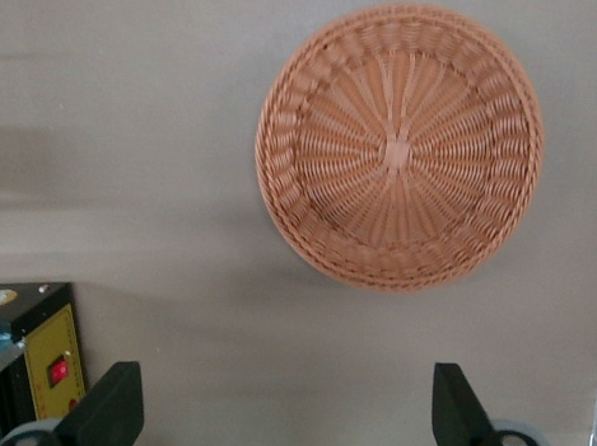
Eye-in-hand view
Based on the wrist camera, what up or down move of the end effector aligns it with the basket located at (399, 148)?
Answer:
Up by 5.9 cm.
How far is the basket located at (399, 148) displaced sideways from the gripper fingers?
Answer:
Right by 9.3 cm.
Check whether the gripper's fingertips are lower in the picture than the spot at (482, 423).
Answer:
No.
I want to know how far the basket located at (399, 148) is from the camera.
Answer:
54.5 cm.
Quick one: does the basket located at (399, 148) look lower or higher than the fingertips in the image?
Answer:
Higher.
